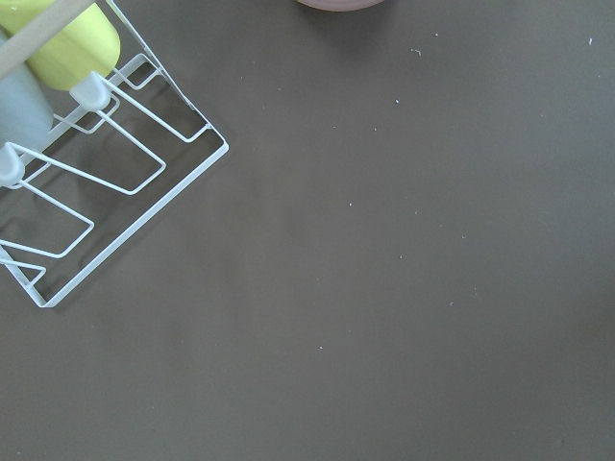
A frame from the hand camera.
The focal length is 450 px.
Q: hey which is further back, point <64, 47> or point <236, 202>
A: point <236, 202>
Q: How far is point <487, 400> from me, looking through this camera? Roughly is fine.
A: 15 in
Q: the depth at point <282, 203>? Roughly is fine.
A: 16 in
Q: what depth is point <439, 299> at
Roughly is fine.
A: 16 in
